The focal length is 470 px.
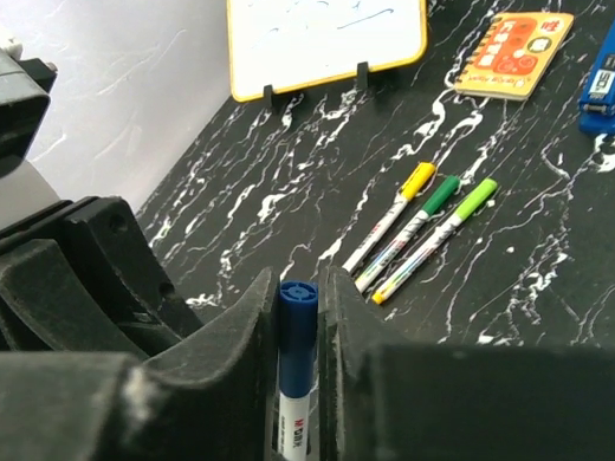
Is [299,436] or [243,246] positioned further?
[243,246]

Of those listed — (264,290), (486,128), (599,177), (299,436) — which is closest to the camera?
(264,290)

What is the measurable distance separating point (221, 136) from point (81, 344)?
1.888ft

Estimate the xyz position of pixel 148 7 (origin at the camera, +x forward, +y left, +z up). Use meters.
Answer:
(0.665, 0.227, 0.318)

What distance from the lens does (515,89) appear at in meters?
0.417

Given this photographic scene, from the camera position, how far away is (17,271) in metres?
0.143

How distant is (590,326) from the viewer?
294mm

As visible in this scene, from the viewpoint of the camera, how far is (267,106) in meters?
0.617

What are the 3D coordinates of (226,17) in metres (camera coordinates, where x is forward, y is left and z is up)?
(0.734, 0.128, 0.338)

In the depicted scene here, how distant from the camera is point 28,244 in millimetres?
153

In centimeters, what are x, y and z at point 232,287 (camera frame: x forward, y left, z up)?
(51.0, 8.1, -6.2)

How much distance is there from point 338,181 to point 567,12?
28.3cm

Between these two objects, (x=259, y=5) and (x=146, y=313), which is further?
(x=259, y=5)

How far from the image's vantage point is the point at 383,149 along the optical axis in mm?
488

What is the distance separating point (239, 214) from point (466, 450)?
0.551 m

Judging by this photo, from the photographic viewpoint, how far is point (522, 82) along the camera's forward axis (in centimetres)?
41.6

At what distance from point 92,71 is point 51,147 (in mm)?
120

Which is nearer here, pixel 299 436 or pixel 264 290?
pixel 264 290

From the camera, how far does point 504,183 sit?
1.262ft

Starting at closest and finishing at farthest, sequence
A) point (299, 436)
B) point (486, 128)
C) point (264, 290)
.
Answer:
point (264, 290), point (299, 436), point (486, 128)

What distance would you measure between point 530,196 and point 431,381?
1.233 ft

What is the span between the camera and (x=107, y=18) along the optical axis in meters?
0.639

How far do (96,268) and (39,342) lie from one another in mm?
31
